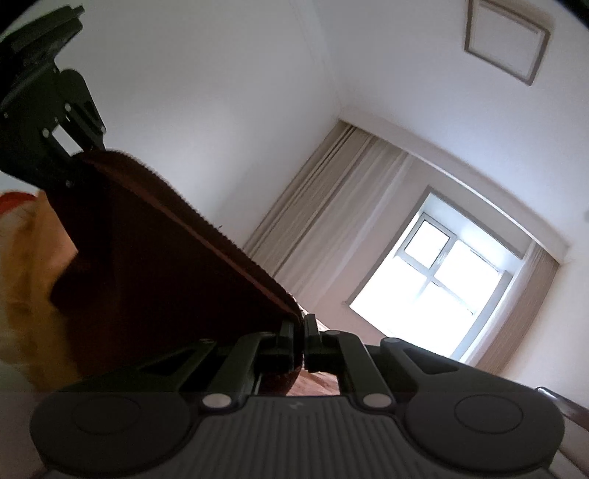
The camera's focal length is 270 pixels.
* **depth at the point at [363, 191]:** 2979 millimetres
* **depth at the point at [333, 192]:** 3085 millimetres
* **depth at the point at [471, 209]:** 2616 millimetres
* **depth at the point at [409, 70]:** 1823 millimetres
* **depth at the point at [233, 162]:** 2350 millimetres
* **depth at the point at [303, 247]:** 3076 millimetres
